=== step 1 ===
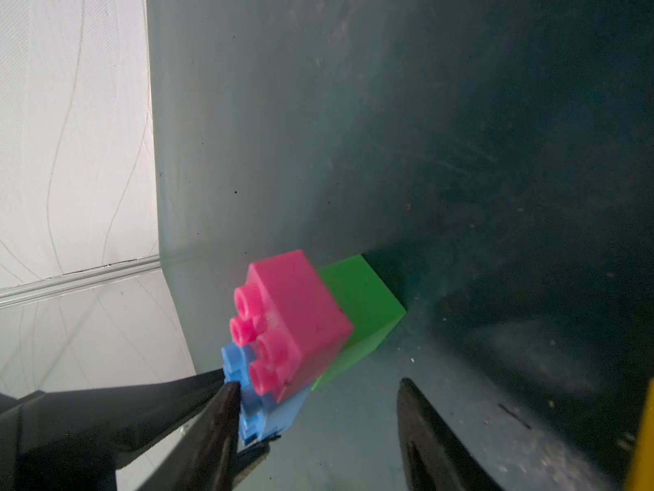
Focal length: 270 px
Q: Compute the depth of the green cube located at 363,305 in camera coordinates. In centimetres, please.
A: About 11.3 centimeters
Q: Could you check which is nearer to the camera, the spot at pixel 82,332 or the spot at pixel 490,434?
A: The spot at pixel 490,434
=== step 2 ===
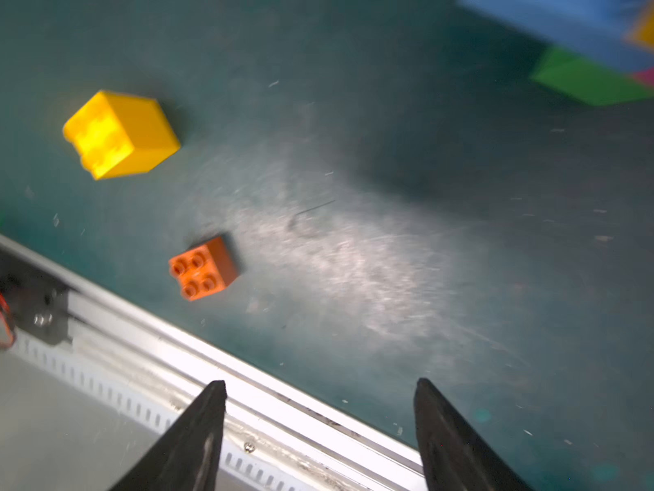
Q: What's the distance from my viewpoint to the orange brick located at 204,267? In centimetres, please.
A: About 18.6 centimeters
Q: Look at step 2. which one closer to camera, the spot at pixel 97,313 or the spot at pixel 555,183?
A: The spot at pixel 555,183
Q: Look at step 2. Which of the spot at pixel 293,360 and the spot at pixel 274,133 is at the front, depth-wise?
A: The spot at pixel 274,133
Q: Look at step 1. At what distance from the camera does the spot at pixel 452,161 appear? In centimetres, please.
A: About 9.0 centimeters
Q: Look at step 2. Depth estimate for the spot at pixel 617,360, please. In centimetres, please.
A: About 17.4 centimeters
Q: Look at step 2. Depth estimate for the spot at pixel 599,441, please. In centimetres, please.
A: About 19.2 centimeters
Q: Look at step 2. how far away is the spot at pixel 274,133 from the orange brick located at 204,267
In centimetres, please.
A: About 9.6 centimeters
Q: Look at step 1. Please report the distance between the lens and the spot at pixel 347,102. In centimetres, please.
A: About 11.9 centimeters
